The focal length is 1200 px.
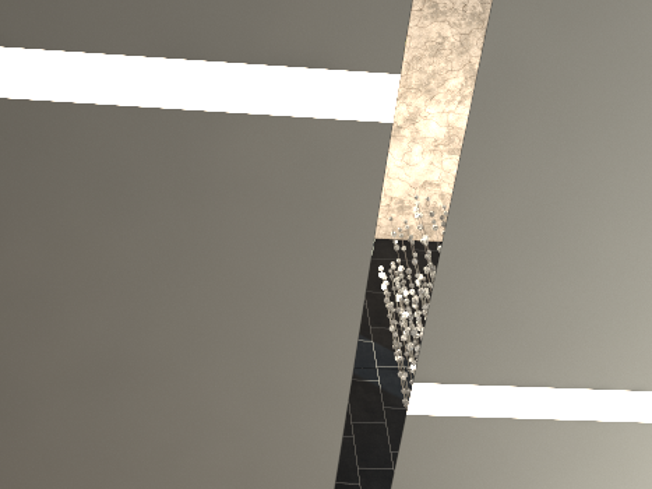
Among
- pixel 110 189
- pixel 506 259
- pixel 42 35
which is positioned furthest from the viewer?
pixel 506 259

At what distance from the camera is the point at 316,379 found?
5720 millimetres

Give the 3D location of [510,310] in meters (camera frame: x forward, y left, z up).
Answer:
(5.59, -0.84, -0.30)

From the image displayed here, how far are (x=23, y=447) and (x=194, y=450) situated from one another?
83cm

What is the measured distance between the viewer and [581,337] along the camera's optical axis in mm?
5705

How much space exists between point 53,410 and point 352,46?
7.22ft

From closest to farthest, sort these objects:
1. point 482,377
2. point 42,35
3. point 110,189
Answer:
point 42,35, point 110,189, point 482,377

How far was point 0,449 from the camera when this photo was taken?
19.0ft

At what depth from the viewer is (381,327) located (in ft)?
18.3

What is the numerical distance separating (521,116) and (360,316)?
1.12 metres

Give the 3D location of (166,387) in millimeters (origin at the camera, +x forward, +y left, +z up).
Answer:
(5679, 749, -661)

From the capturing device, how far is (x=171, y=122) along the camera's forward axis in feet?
16.3

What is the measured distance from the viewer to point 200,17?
187 inches

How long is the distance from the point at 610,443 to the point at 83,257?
279 centimetres

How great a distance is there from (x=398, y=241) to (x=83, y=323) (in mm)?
1442

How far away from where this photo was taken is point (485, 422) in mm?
5952

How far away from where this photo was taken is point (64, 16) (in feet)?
15.4

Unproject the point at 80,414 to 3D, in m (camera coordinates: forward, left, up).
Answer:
(5.73, 1.17, -0.79)

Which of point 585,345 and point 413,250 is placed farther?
point 585,345

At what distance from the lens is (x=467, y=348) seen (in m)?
5.69

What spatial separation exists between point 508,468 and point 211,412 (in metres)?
1.58

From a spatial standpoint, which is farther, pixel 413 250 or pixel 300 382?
pixel 300 382

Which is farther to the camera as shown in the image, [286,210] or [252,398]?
[252,398]
